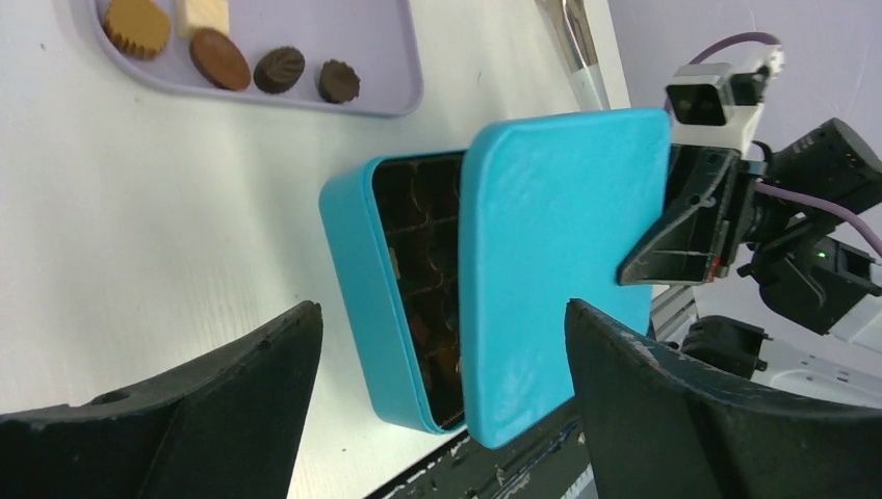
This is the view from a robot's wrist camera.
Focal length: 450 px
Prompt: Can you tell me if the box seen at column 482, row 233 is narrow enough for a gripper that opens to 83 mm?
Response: No.

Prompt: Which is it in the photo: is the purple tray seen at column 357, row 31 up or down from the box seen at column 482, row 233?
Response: Up.

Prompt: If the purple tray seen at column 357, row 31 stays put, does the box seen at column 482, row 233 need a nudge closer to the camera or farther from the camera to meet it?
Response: Farther.

